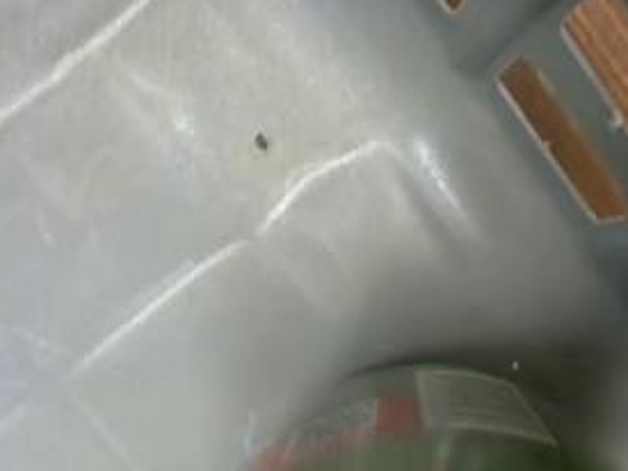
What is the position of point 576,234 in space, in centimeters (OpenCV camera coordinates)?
(4.3, 0.0, 11.6)

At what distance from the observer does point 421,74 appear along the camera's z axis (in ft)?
0.399

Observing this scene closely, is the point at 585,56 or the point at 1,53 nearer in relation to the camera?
the point at 585,56

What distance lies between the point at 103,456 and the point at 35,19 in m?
0.069

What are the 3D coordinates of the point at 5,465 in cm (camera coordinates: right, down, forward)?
(-4.8, 3.7, 12.6)

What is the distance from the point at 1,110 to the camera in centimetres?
12.7

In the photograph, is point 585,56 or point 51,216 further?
point 51,216

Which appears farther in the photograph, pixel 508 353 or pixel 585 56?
pixel 508 353

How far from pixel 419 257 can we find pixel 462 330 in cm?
1.4

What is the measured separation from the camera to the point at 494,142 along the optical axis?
0.390 feet

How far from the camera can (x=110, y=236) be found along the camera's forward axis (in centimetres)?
12.6

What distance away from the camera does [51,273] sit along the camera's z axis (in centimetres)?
12.6

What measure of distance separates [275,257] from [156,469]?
40 mm

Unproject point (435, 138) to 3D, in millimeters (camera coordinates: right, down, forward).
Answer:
(20, -16, 122)

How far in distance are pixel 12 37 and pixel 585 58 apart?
8.8cm

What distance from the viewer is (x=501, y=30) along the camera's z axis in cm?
9.9

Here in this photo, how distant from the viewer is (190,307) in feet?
0.410

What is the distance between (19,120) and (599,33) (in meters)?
0.090

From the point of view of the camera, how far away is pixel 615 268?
11.2cm

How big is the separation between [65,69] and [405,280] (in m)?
0.063

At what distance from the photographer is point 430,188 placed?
12.3 centimetres
